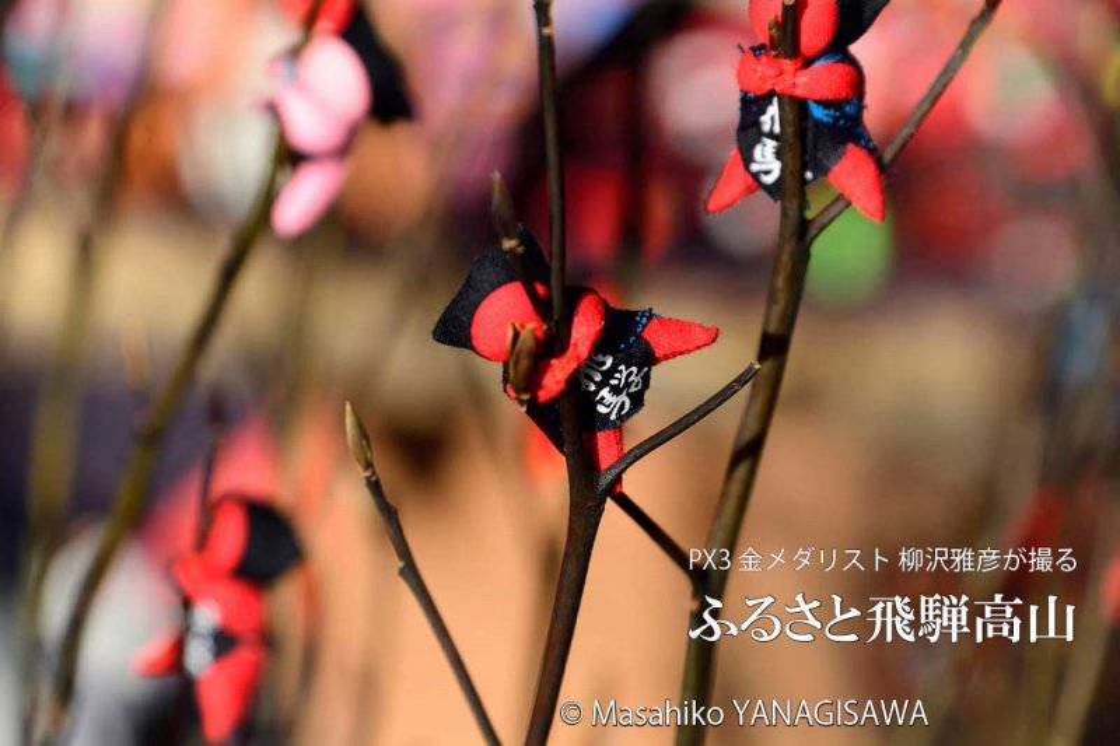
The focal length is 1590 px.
### Tell me the distance between the camera and the thin twig located at (410, 567). A rough figure will do.
27 centimeters

### Could you estimate how far the red fabric ornament located at (587, 356) is from the camera? A rough figure will do.
26 centimeters

### depth of the small brown bud located at (522, 360)
A rough figure will do.
24 centimeters

### Kindly provide the distance between the spot at (839, 27) and the tree branch located at (675, 428). A rough figure will do.
8 centimeters

### Q: distance between the spot at (611, 352) and the red fabric ornament located at (587, 356)? A rough figure will do.
1 centimeter

### Give me the depth of the tree branch located at (675, 428). A rough figure will do.
26 centimeters

